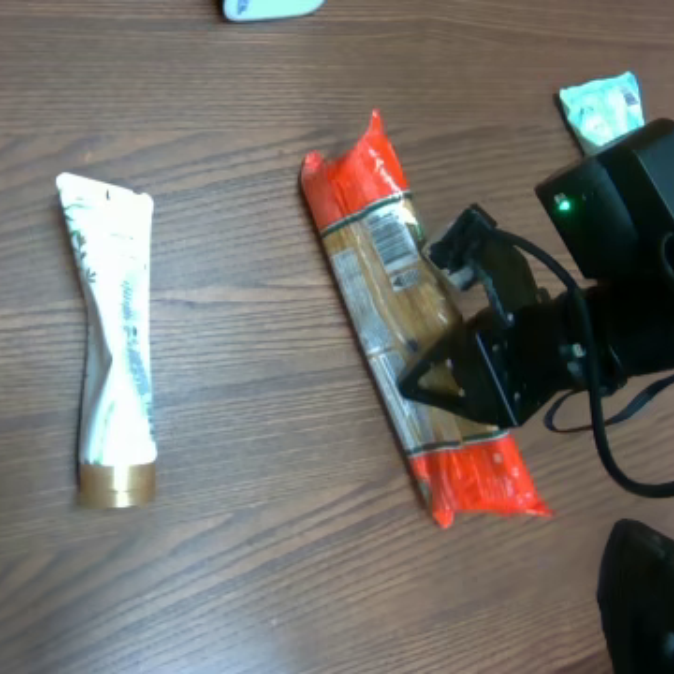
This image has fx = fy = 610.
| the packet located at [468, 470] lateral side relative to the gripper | right |
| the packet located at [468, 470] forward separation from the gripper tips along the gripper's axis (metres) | 0.29 |
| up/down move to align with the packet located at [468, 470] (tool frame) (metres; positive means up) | -0.21 |
